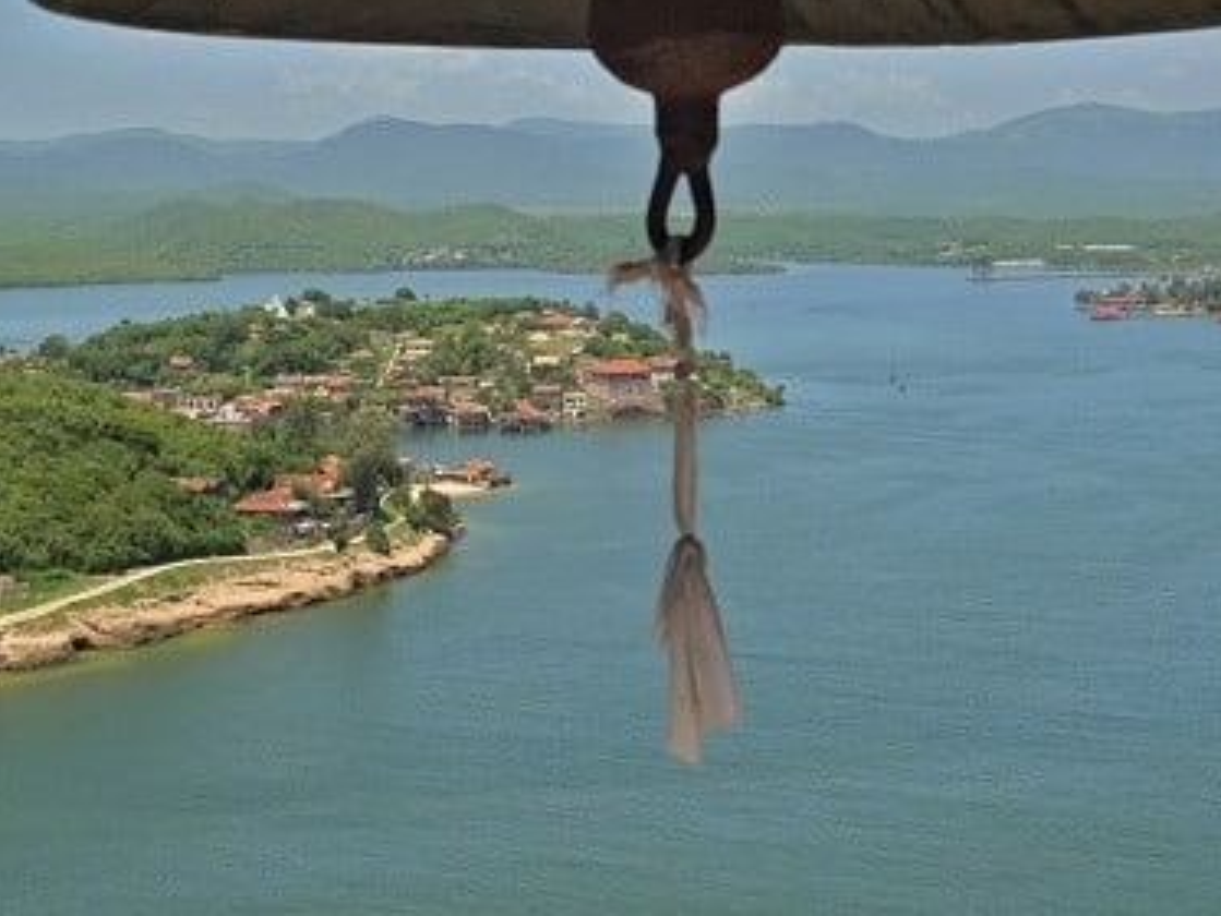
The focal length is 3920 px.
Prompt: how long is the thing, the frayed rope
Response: approximately 0.20 m

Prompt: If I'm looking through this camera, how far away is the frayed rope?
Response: approximately 1.59 m

